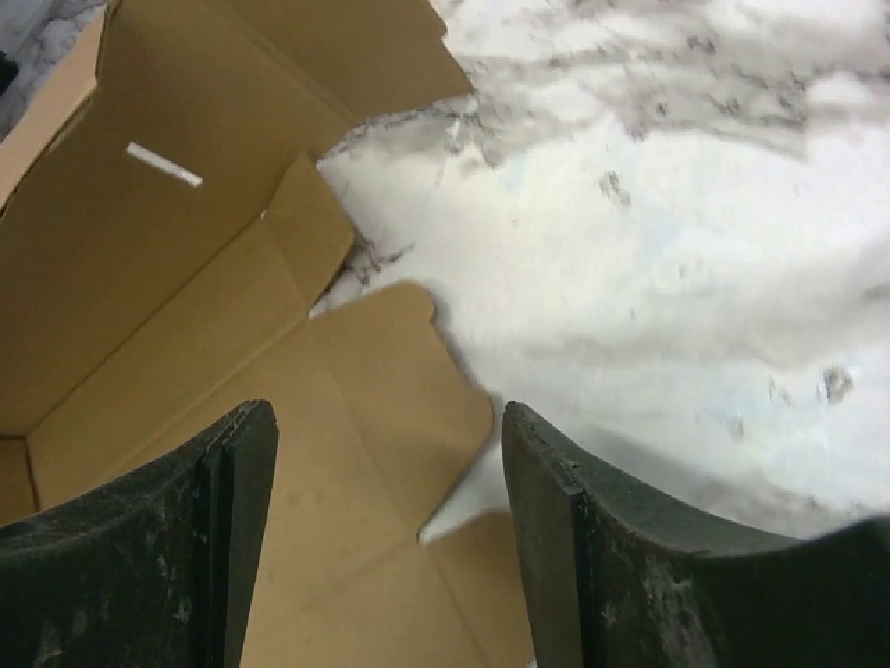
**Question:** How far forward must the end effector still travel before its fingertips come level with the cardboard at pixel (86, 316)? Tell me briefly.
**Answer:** About 8.3 cm along the axis.

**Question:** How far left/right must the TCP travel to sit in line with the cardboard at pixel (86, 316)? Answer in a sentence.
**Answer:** It's 12.6 cm left.

